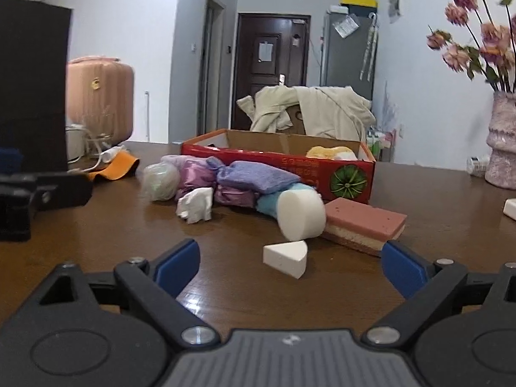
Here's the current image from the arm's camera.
Prompt: How wide is the pink layered sponge @ (x=355, y=225), for grasping purposes?
1. 3.3 in 2. 7.1 in
Response: 1

Prompt: how far away is the pink suitcase from the camera in this shot
1. 12.2 in 2. 26.0 in 3. 55.1 in 4. 5.8 in
Response: 2

Prompt: The pink layered sponge @ (x=355, y=225) is how far from the camera?
1. 125.0 in 2. 13.5 in 3. 59.5 in 4. 28.3 in
Response: 2

Prompt: Along the viewing direction, how far away is the cardboard box @ (x=334, y=179)?
1. 119.6 in 2. 35.7 in 3. 65.3 in 4. 19.5 in
Response: 4

Prompt: Please tell me the depth of the round white sponge @ (x=302, y=215) as seen from the camera.
1. 13.4 in 2. 22.5 in
Response: 1

